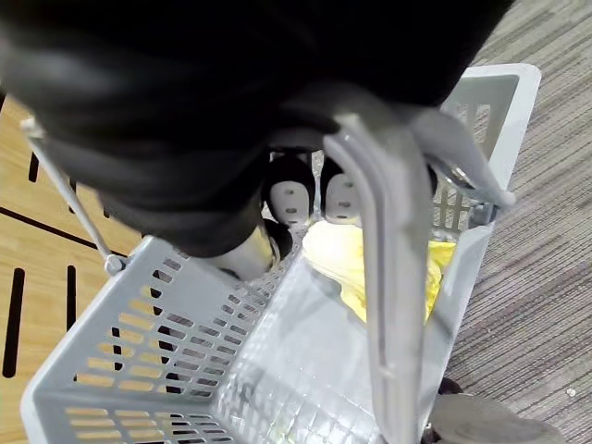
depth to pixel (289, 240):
12.2 centimetres
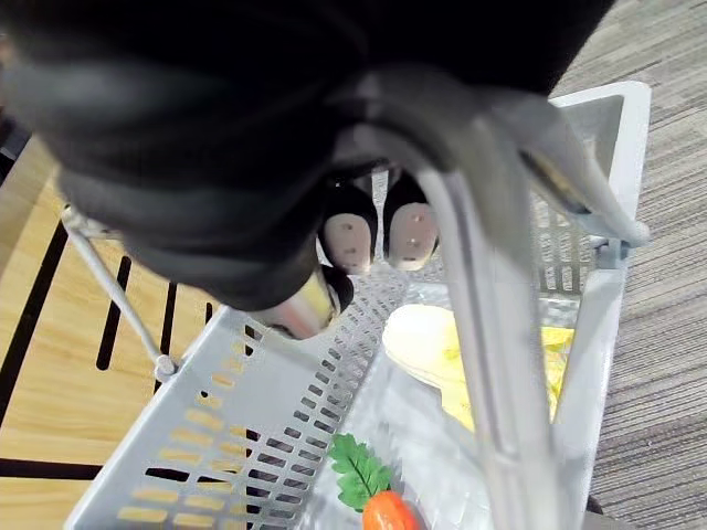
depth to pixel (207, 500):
23.5 centimetres
